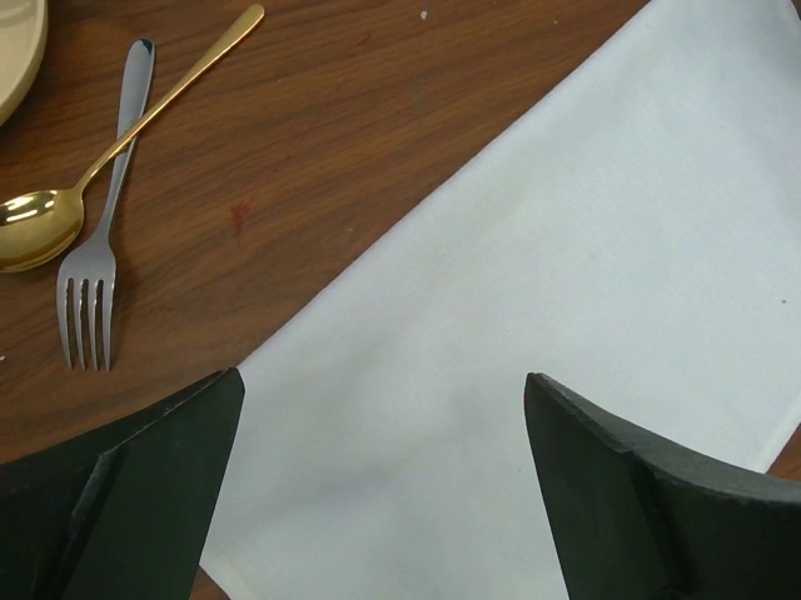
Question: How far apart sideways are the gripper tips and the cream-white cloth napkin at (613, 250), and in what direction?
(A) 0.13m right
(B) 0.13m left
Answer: (A) 0.13m right

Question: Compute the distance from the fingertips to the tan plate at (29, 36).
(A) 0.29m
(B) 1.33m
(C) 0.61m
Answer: (A) 0.29m

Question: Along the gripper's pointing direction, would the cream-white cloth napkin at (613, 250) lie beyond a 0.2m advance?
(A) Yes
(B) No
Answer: (B) No

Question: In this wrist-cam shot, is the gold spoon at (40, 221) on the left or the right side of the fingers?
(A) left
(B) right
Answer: (A) left

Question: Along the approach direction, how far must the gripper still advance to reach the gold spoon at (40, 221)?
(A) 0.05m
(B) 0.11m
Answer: (B) 0.11m

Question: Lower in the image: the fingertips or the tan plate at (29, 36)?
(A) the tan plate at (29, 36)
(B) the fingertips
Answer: (B) the fingertips

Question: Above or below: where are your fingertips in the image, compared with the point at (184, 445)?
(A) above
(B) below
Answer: (A) above

